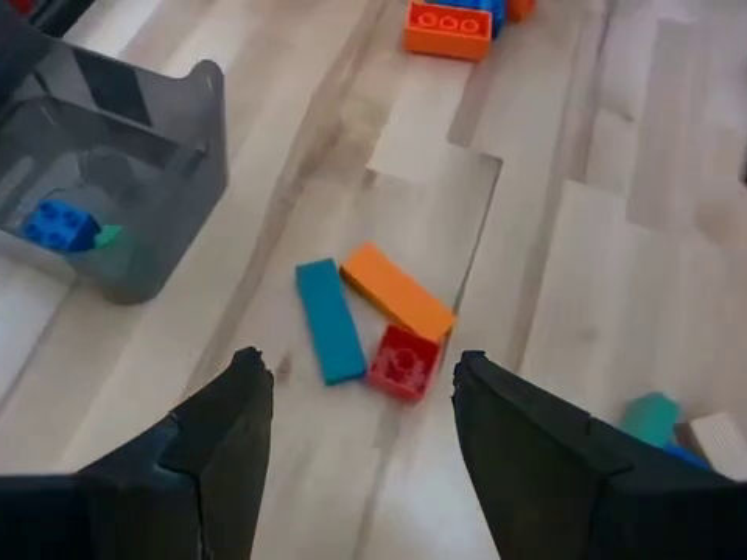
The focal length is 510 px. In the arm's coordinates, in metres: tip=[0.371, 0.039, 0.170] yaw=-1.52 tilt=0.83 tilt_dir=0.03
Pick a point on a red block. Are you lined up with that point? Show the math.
Red block: pixel (405, 358)
Where the gripper would land if lowered vertically: (332, 476)
Error right in the picture ≈ 0.039 m
Error up in the picture ≈ 0.059 m
Picture right, in the arm's axes = (cos(yaw), sin(yaw)) = (cos(-1.52), sin(-1.52)) = (0.051, -0.999)
Picture up, in the arm's axes = (-sin(yaw), cos(yaw)) = (0.999, 0.051)
Move = error right × picture right + error up × picture up = 0.039 × (0.051, -0.999) + 0.059 × (0.999, 0.051) = (0.061, -0.036) m
Target = tip + move = (0.371, 0.039) + (0.061, -0.036) = (0.432, 0.003) m
Length of the move = √(0.061² + (-0.036)²) = 0.071 m
Lined up (within 0.02 m)? 0.071 ≥ 0.02, so no
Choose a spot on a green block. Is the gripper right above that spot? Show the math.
Green block: pixel (651, 411)
Where the gripper would land if lowered vertically: (332, 476)
Error right in the picture ≈ 0.166 m
Error up in the picture ≈ 0.029 m
Picture right, in the arm's axes = (cos(yaw), sin(yaw)) = (cos(-1.52), sin(-1.52)) = (0.051, -0.999)
Picture up, in the arm's axes = (-sin(yaw), cos(yaw)) = (0.999, 0.051)
Move = error right × picture right + error up × picture up = 0.166 × (0.051, -0.999) + 0.029 × (0.999, 0.051) = (0.037, -0.164) m
Target = tip + move = (0.371, 0.039) + (0.037, -0.164) = (0.408, -0.125) m
Length of the move = √(0.037² + (-0.164)²) = 0.168 m
Lined up (within 0.02 m)? 0.168 ≥ 0.02, so no
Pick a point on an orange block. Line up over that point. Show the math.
Orange block: pixel (371, 273)
Where the gripper would land if lowered vertically: (332, 476)
Error right in the picture ≈ 0.024 m
Error up in the picture ≈ 0.113 m
Picture right, in the arm's axes = (cos(yaw), sin(yaw)) = (cos(-1.52), sin(-1.52)) = (0.051, -0.999)
Picture up, in the arm's axes = (-sin(yaw), cos(yaw)) = (0.999, 0.051)
Move = error right × picture right + error up × picture up = 0.024 × (0.051, -0.999) + 0.113 × (0.999, 0.051) = (0.114, -0.018) m
Target = tip + move = (0.371, 0.039) + (0.114, -0.018) = (0.485, 0.021) m
Length of the move = √(0.114² + (-0.018)²) = 0.115 m
Lined up before the move (within 0.02 m)? 0.115 ≥ 0.02, so no
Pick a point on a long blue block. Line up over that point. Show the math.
Long blue block: pixel (319, 282)
Where the gripper would land if lowered vertically: (332, 476)
Error right in the picture ≈ -0.008 m
Error up in the picture ≈ 0.107 m
Picture right, in the arm's axes = (cos(yaw), sin(yaw)) = (cos(-1.52), sin(-1.52)) = (0.051, -0.999)
Picture up, in the arm's axes = (-sin(yaw), cos(yaw)) = (0.999, 0.051)
Move = error right × picture right + error up × picture up = -0.008 × (0.051, -0.999) + 0.107 × (0.999, 0.051) = (0.106, 0.013) m
Target = tip + move = (0.371, 0.039) + (0.106, 0.013) = (0.477, 0.052) m
Length of the move = √(0.106² + 0.013²) = 0.107 m
Lined up before the move (within 0.02 m)? 0.107 ≥ 0.02, so no
